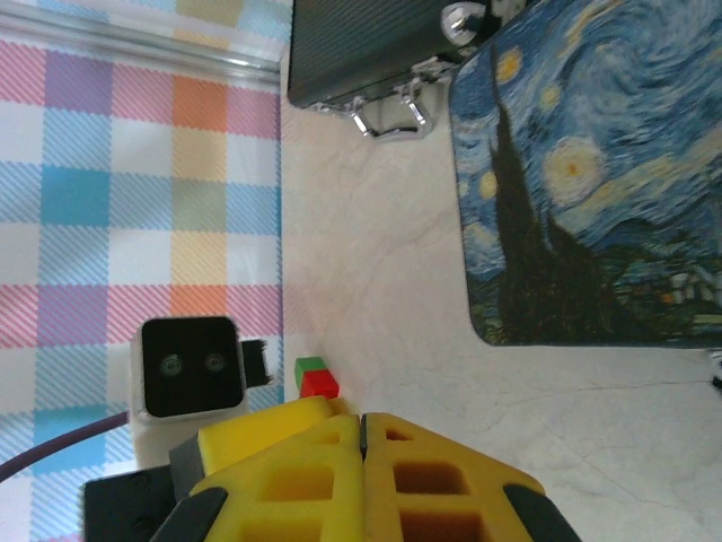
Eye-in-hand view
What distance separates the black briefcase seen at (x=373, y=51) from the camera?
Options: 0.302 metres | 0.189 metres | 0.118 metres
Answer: 0.302 metres
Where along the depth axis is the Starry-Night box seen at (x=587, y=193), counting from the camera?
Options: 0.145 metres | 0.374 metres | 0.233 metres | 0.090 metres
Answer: 0.145 metres
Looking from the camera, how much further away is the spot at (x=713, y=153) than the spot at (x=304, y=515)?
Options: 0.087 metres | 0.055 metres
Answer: 0.055 metres
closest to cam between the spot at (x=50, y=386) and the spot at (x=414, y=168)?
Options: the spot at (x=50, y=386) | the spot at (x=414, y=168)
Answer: the spot at (x=414, y=168)
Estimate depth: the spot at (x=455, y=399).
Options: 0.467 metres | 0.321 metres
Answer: 0.321 metres
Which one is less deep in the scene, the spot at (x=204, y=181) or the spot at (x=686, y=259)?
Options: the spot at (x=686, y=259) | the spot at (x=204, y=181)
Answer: the spot at (x=686, y=259)
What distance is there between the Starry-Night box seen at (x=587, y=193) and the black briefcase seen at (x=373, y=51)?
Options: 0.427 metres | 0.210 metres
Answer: 0.210 metres
